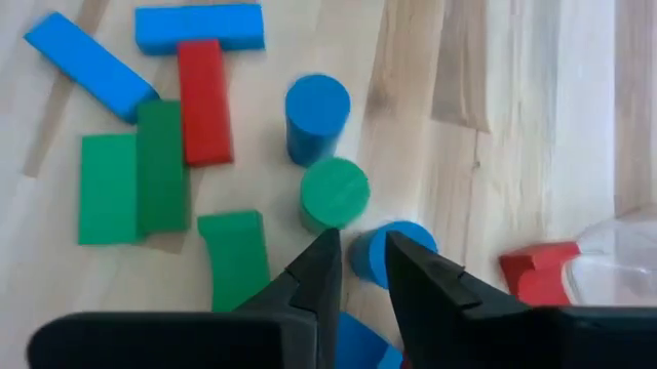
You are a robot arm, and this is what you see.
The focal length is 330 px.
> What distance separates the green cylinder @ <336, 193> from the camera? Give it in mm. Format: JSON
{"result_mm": 142}
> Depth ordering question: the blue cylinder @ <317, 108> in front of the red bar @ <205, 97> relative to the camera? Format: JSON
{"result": true}
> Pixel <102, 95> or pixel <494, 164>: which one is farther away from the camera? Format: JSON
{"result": "pixel <494, 164>"}
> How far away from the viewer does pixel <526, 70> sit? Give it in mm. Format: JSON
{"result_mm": 233}
